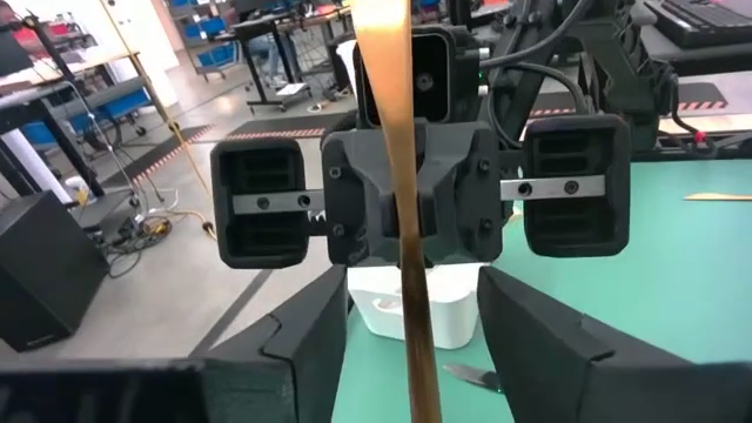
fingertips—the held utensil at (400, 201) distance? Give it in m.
Approx. 0.026 metres.
